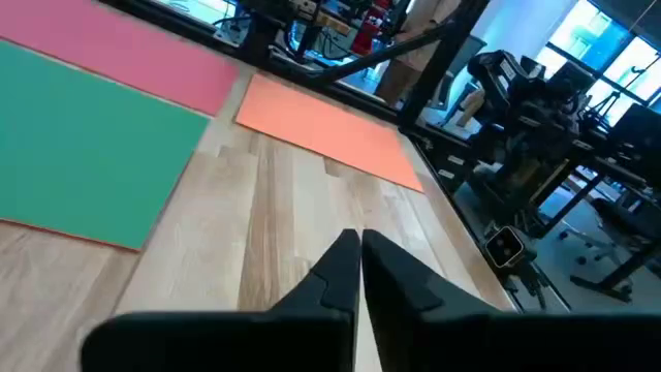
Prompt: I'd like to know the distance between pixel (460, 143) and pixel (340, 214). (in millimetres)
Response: roughly 609 mm

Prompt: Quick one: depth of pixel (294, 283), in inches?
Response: roughly 11.3 in

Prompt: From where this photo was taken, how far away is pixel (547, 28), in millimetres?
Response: roughly 3400 mm

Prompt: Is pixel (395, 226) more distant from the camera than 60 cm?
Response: no

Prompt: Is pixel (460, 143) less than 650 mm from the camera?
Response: no

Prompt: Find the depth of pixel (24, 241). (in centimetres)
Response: roughly 21.0 cm

